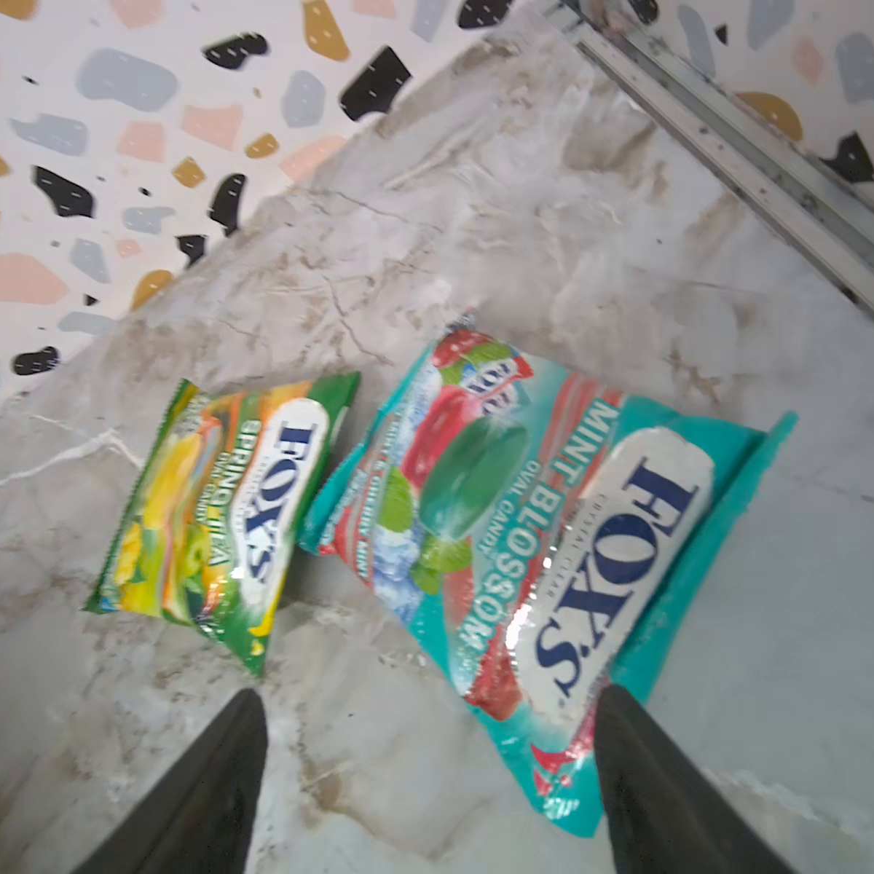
**Question:** To line the teal packet @ column 530, row 508 up vertically with the green packet @ column 234, row 468 in the picture, must the teal packet @ column 530, row 508 slide to the left?
**Answer:** Yes.

**Question:** Which word wrongly describes where the teal packet @ column 530, row 508 is relative to the green packet @ column 234, row 468, right or left?
**Answer:** Left.

**Question:** If a depth map placed the green packet @ column 234, row 468 at the distance where the teal packet @ column 530, row 508 really is, would the mapped distance for the green packet @ column 234, row 468 be too low or too high?
**Answer:** Too low.

